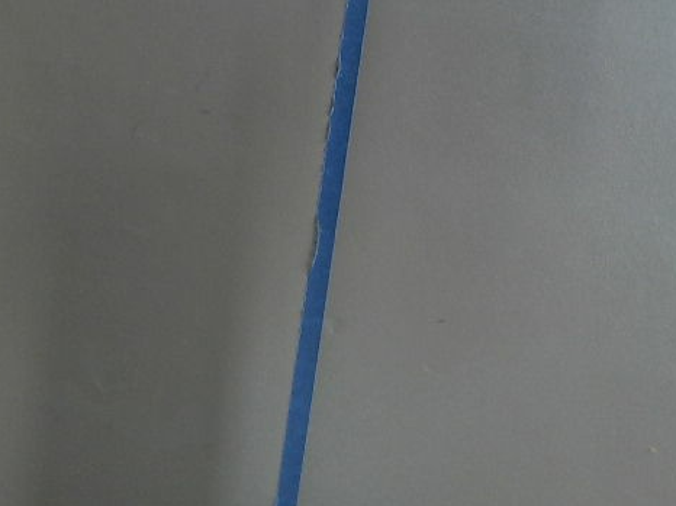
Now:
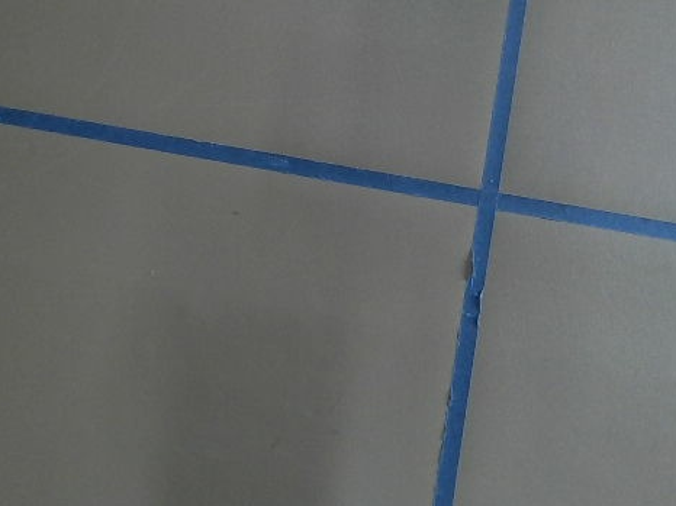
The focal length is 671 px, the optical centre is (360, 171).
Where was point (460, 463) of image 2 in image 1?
[351, 139]
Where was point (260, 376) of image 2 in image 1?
[112, 51]
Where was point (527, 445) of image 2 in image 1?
[427, 118]
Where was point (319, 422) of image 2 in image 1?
[186, 101]
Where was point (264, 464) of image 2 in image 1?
[126, 150]
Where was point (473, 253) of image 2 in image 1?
out of view
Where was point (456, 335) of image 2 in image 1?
out of view
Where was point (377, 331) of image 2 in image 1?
out of view
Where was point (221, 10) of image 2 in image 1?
out of view
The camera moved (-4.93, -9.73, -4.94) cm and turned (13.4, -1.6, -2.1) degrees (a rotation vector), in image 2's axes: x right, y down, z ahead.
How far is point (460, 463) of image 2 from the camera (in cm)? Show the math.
Same point in image 1: (351, 139)
Lens distortion: small
With the camera's turn undone = (351, 139) rotated by (-13.4, 1.6, 2.1) degrees = (368, 297)
Parallax in y = 297 − 463 = -166 px
Pixels from centre = 297 − 171 = 126 px
Depth = (focal length × move down − pixels from centre × move ahead) / parallax = (671 × (-9.73) − 126 × (-4.94)) / (-166) = (-6528.83 − (-622.44)) / (-166) = -5906.39 / (-166) = 35.6 cm
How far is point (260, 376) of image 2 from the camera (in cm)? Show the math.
Same point in image 1: (112, 51)
Lens distortion: small
With the camera's turn undone = (112, 51) rotated by (-13.4, 1.6, 2.1) degrees = (138, 201)
Parallax in y = 201 − 376 = -175 px
Pixels from centre = 201 − 171 = 30 px
Depth = (focal length × move down − pixels from centre × move ahead) / parallax = (671 × (-9.73) − 30 × (-4.94)) / (-175) = (-6528.83 − (-148.2)) / (-175) = -6380.63 / (-175) = 36.5 cm
